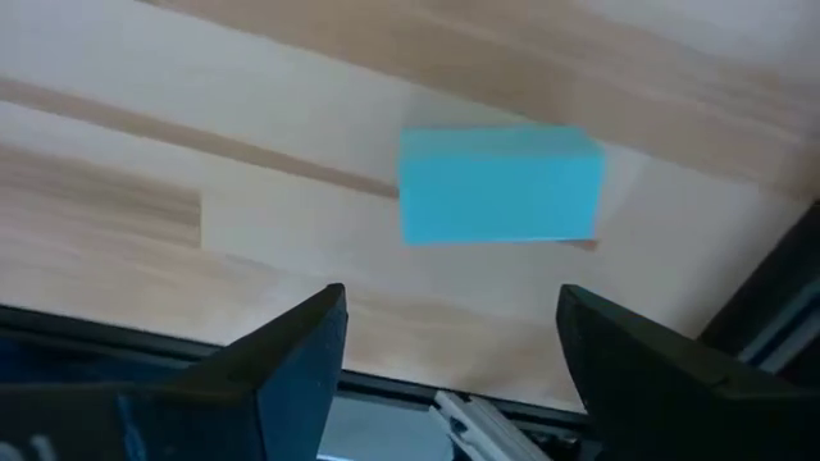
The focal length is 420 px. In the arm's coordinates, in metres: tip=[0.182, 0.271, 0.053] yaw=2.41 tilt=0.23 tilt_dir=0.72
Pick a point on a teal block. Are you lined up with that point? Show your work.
Teal block: at (500, 182)
Spot straight below the gripper: (450, 253)
Offset right in the image ≈ 0.012 m
Offset up in the image ≈ 0.024 m
Image right, in the arm's axes = (cos(yaw), sin(yaw)) = (cos(2.41), sin(2.41)) = (-0.744, 0.668)
Image up, in the arm's axes = (-sin(yaw), cos(yaw)) = (-0.668, -0.744)
Move = offset right × image right + offset up × image up = 0.012 × (-0.744, 0.668) + 0.024 × (-0.668, -0.744) = (-0.025, -0.010) m
Goal = tip + move = (0.182, 0.271) + (-0.025, -0.010) = (0.157, 0.261) m
Distance to move = √((-0.025)² + (-0.010)²) = 0.027 m
Lined up (within 0.02 m)? 0.027 ≥ 0.02, so no
